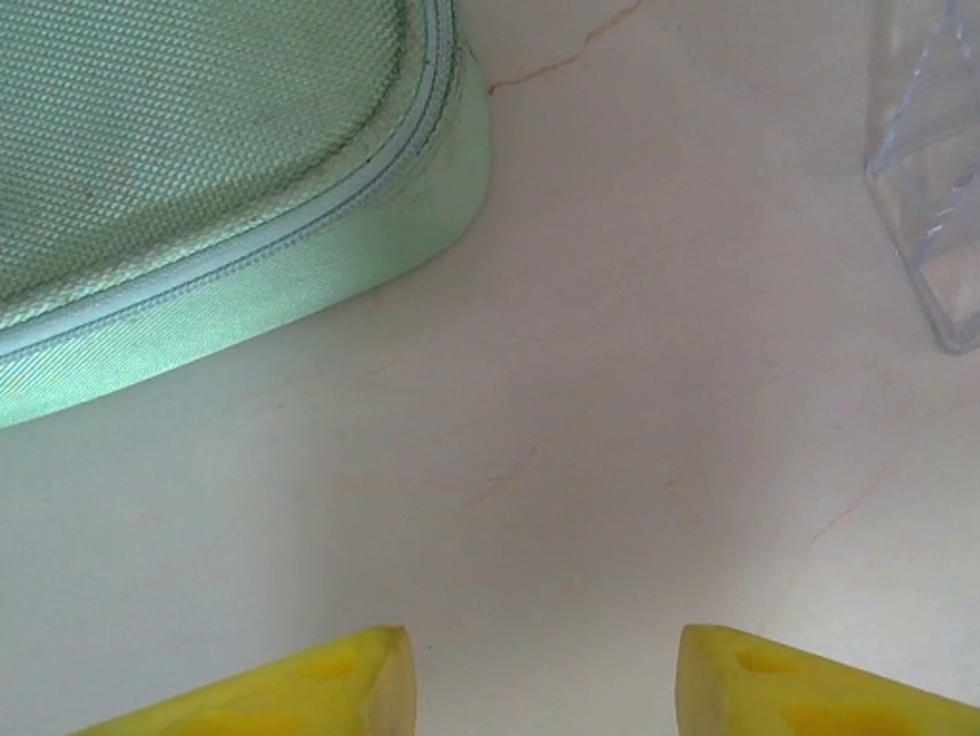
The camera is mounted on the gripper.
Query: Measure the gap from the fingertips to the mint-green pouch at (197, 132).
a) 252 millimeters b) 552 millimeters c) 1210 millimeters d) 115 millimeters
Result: d
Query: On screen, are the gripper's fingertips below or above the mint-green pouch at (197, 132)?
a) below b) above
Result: a
